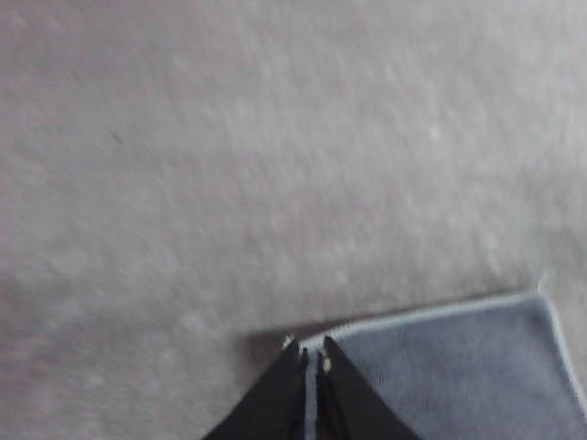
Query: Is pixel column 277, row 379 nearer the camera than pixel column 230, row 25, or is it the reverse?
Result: Should be pixel column 277, row 379.
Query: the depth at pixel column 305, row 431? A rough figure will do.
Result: 112 millimetres or so.
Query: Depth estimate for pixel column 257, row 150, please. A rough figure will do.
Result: 355 millimetres from the camera.
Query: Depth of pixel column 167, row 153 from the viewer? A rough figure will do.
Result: Approximately 321 millimetres.
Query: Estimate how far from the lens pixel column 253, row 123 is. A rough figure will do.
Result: Pixel column 253, row 123 sits about 365 millimetres away.
